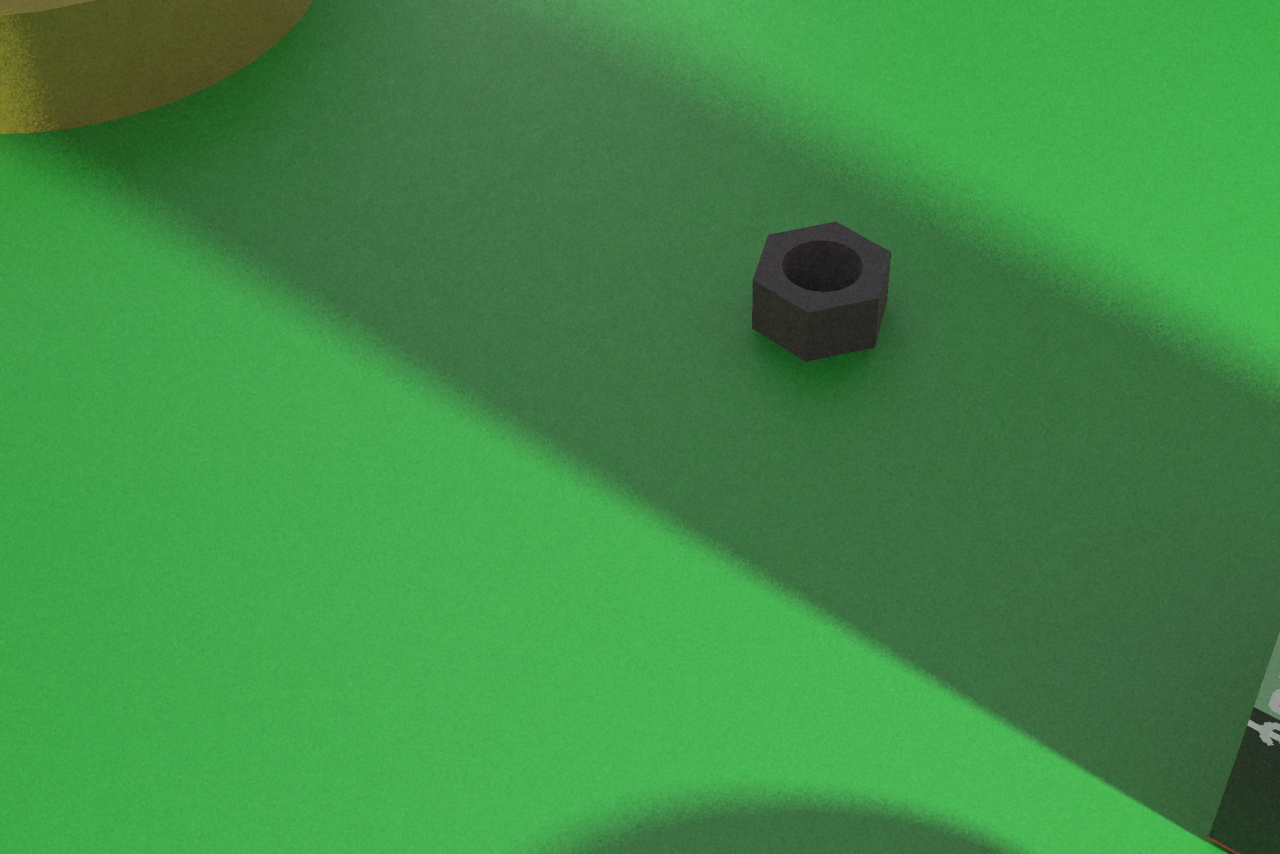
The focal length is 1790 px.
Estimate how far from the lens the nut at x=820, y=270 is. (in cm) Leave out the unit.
28.1

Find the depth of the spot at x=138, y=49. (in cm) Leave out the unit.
31.7

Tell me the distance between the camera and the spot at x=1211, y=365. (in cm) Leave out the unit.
26.9

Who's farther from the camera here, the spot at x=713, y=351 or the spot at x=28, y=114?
spot at x=28, y=114

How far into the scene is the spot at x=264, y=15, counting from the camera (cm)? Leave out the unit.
33.4

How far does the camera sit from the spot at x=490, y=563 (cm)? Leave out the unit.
24.6

